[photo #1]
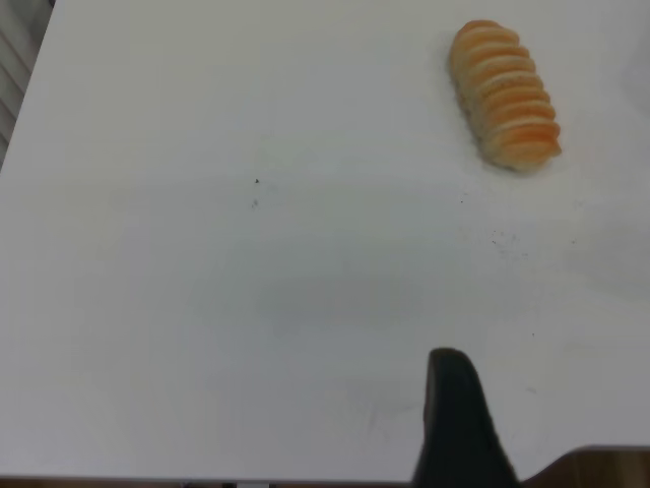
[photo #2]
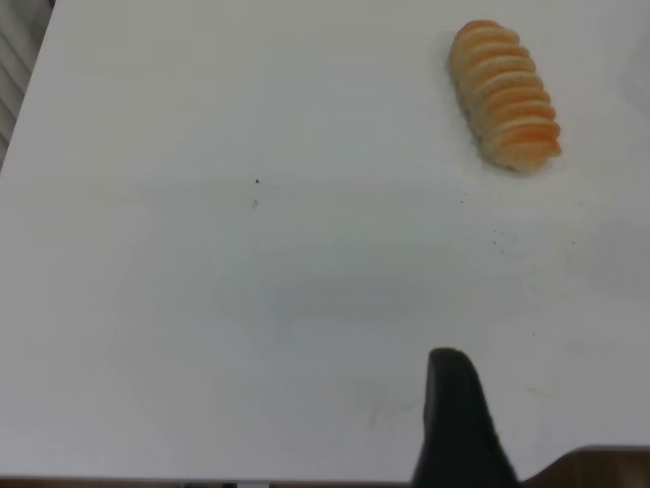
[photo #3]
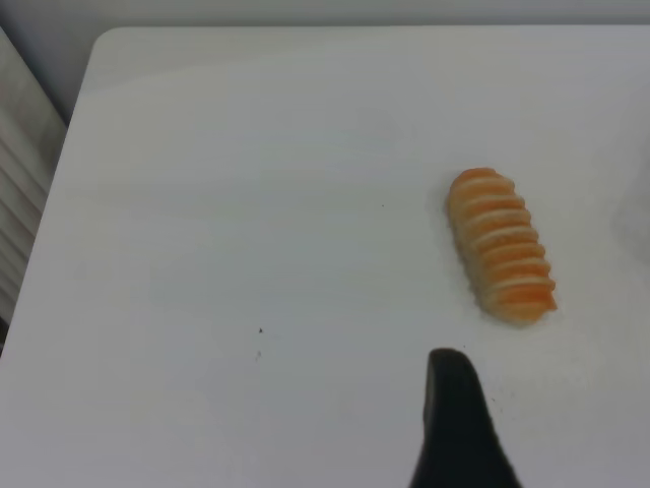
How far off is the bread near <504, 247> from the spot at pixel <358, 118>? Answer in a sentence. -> I'd say 21.1 cm.
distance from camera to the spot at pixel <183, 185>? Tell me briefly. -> Maybe 59.0 cm.
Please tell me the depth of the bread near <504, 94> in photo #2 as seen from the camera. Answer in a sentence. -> It's about 48.9 cm away.
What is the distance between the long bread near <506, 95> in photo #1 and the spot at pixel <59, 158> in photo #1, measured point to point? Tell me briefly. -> 36.4 cm
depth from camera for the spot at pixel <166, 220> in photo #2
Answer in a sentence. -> The spot at pixel <166, 220> in photo #2 sits about 48.8 cm away.
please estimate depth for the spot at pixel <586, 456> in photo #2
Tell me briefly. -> 40.5 cm, roughly.
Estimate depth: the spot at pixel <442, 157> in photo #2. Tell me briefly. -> Somewhere near 51.1 cm.
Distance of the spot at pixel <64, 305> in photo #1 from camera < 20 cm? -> no
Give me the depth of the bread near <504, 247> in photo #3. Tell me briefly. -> 50.4 cm, roughly.
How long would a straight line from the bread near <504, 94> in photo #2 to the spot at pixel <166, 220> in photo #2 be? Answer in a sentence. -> It comes to 28.2 cm.
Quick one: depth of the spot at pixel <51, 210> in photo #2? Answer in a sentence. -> The camera is 49.4 cm from the spot at pixel <51, 210> in photo #2.
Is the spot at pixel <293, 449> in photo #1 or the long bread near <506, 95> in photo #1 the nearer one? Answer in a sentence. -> The spot at pixel <293, 449> in photo #1 is in front.
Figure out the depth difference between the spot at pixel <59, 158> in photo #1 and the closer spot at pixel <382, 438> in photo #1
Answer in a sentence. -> It's 10.8 cm deeper.
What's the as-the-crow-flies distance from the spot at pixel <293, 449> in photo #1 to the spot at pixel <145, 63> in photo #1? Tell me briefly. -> Straight line: 36.5 cm.
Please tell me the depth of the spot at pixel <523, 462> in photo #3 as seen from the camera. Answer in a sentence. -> That's 46.1 cm.
